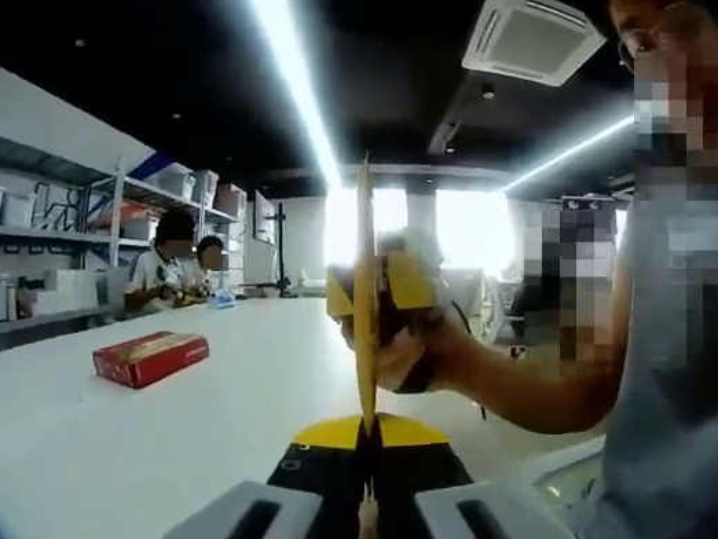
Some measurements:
Operator: camera distance: the yellow coffee pouch at pixel (365, 305) less than the point at (443, 145)? True or false?
Robot: True
Operator: camera distance: the point at (411, 206) less than the point at (156, 374)? True or false?
Robot: False
Operator: camera distance: the point at (420, 333) less than the point at (295, 63)? True or false?
Robot: True
Operator: camera distance: the point at (361, 47) less than the point at (172, 201)? True or false?
Robot: True
Operator: Quick check: how far is the point at (361, 47) from the yellow coffee pouch at pixel (365, 305)? A rough figure will do. Tell me briefly.
Robot: Around 2.5 m.
Operator: how far apart the point at (411, 206) and the point at (443, 145)
A rough figure will do. Tell me briefly.
Robot: Best guess: 1.6 m.
